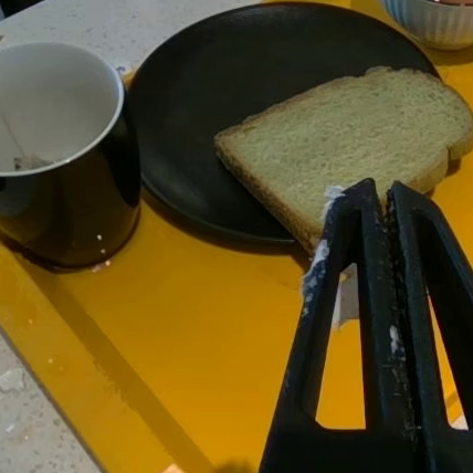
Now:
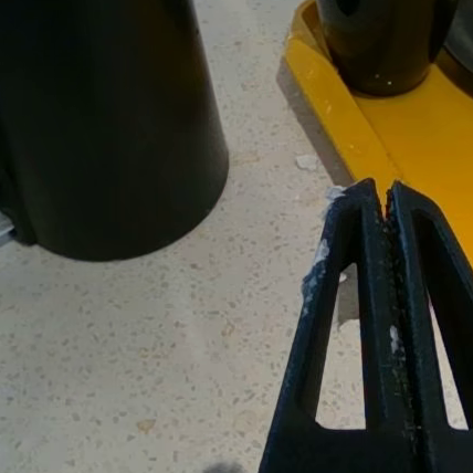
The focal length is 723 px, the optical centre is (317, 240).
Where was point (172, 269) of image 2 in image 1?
out of view
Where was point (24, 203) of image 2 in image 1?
out of view
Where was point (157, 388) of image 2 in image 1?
out of view
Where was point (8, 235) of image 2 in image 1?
out of view
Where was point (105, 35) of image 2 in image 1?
out of view
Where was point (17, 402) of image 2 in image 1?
out of view
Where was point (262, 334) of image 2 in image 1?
out of view
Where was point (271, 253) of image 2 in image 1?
out of view
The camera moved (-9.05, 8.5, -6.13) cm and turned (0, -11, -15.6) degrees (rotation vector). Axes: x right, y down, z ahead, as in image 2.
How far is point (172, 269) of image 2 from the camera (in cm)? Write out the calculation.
Match in image 1: out of view, so can't triangulate
Depth ≈ 40.4 cm
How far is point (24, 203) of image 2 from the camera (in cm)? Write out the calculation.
Match in image 1: out of view, so can't triangulate
Depth ≈ 37.2 cm
